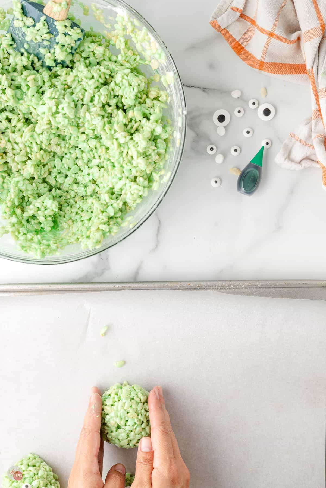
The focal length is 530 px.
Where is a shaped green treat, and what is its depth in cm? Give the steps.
Pixel: (125, 415)
Opposite edges: (124, 447), (126, 381)
Size in the image = sqrt((126 - 124)^2 + (447 - 381)^2) = 66 px
True size: about 7.2 cm
Distance from the camera = focal length * true size / size in the image = 530 * 7.2 / 66 = 57.8 cm
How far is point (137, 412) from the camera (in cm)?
58.1
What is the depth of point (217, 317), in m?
0.62
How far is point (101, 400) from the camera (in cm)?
60.0
